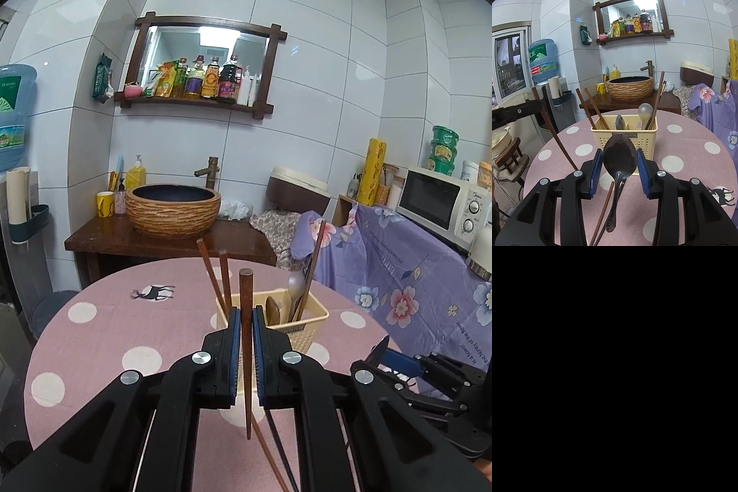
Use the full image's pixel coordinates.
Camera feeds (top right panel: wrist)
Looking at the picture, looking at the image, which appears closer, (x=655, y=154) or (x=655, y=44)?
(x=655, y=154)

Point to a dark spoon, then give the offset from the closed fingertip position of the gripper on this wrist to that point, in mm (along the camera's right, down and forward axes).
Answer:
[620, 122], offset (6, -36, 119)

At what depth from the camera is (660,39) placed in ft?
2.67

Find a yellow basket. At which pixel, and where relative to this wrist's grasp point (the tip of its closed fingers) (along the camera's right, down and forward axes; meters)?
(644, 139), offset (0.053, -0.001, 0.103)

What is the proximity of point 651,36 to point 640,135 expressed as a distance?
107.0cm

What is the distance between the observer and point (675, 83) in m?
0.97

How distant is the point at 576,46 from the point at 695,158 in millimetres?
1107

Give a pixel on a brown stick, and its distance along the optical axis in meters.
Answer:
[658, 100], 0.254 meters

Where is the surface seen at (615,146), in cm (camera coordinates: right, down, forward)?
(0.1, 2.2, 10.8)

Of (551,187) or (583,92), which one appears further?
(583,92)

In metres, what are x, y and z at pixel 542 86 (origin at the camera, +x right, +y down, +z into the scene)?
(-0.571, -0.289, 0.758)

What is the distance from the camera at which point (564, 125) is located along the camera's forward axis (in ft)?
3.43

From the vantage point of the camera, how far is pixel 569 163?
375 millimetres

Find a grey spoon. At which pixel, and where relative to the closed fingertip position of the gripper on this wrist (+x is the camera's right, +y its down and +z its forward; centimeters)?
(645, 111), offset (6.5, -6.2, 13.6)

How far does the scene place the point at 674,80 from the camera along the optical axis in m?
0.96

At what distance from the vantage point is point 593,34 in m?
0.96

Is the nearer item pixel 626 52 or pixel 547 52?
pixel 547 52

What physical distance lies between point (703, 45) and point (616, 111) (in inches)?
40.24

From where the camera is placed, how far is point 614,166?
110 millimetres

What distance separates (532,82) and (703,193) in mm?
1385

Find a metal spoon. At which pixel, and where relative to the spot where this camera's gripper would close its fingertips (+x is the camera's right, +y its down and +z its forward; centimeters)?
[620,157], offset (-0.1, -0.2, -2.1)

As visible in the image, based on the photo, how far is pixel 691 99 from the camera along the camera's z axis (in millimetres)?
577
